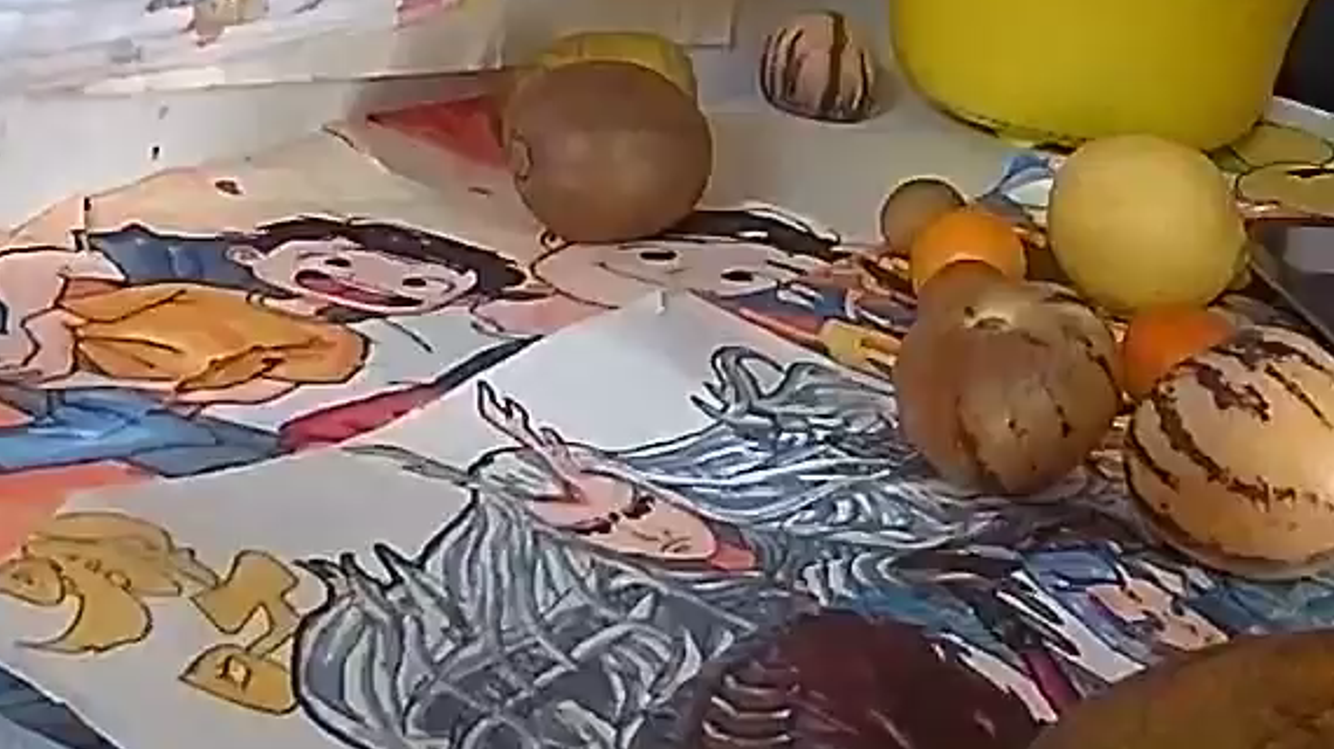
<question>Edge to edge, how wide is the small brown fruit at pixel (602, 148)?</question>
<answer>6.3cm</answer>
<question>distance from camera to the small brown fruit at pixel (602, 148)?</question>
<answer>50.2cm</answer>
